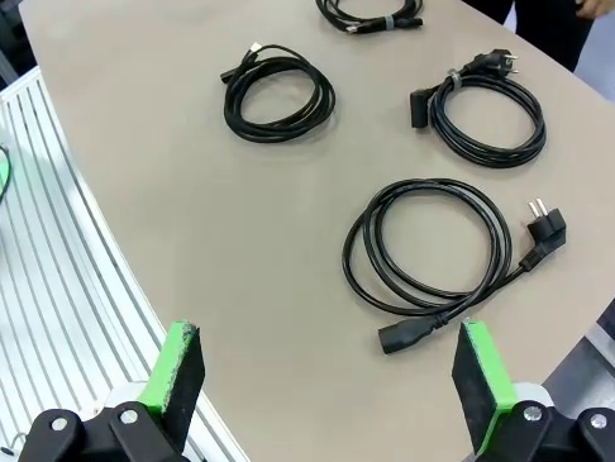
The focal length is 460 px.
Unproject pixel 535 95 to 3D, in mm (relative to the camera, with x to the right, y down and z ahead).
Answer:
(291, -171, 514)

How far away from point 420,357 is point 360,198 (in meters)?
0.176

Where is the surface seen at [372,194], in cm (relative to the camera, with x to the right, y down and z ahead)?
(6.8, -3.8, 47.3)

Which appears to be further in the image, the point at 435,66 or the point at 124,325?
the point at 124,325

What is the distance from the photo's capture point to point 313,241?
45.5cm

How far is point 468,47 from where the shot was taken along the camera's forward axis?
0.565m

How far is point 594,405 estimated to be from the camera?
1074 millimetres

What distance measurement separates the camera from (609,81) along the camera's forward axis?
1.642 meters

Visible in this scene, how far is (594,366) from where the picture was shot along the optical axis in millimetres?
1129

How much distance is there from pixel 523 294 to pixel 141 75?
577 mm

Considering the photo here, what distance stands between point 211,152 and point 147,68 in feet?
0.706

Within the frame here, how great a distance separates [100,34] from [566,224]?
76.5 cm

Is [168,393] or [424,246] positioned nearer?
[168,393]

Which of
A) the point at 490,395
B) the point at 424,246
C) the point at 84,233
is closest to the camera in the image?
the point at 490,395

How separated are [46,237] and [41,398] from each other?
270 millimetres

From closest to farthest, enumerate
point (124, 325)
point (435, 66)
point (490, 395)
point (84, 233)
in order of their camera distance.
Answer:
point (490, 395)
point (435, 66)
point (124, 325)
point (84, 233)

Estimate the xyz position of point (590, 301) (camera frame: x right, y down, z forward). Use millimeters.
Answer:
(278, 72, 386)

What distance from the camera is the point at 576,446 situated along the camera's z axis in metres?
0.081

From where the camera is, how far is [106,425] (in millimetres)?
92

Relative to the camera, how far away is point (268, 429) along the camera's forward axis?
14.71 inches

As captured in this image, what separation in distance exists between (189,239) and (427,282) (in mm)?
247

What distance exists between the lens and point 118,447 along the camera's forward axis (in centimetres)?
8.6

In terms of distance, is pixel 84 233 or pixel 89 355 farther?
pixel 84 233
